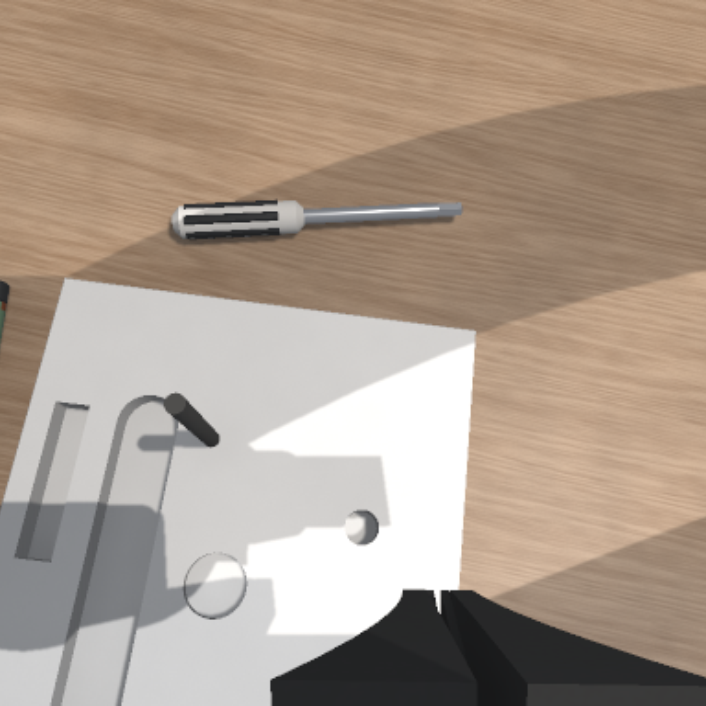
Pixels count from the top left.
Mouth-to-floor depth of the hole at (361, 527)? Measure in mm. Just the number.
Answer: 12
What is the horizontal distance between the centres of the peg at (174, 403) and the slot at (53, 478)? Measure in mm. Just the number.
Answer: 54
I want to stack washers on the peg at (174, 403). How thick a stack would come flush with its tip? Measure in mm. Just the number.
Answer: 57
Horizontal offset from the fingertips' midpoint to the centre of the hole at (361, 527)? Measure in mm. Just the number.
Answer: 19
